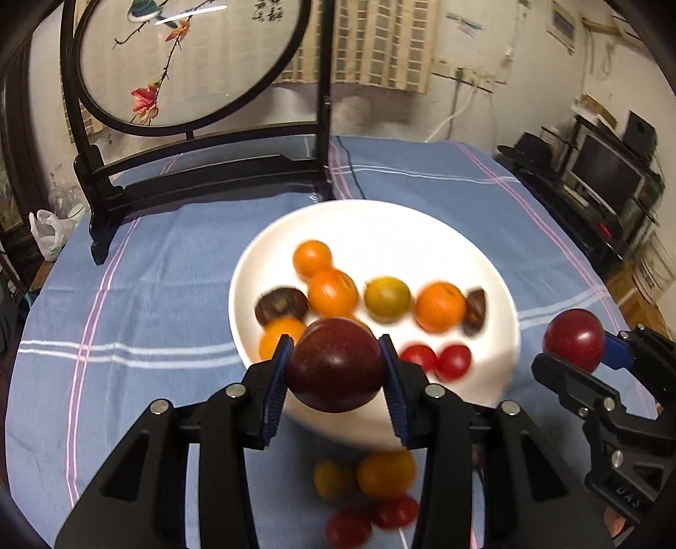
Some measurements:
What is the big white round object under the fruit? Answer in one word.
Plate
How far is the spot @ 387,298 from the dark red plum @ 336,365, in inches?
4.7
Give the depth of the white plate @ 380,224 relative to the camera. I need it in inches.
11.3
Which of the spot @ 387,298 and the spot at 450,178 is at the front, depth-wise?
spot @ 387,298
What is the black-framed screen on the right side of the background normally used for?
It is normally used for displaying pictures or information from a computer or video source.
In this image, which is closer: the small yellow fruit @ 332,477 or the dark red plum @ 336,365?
dark red plum
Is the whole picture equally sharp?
No, parts of it are blurry, such as the fruit near the bottom edge.
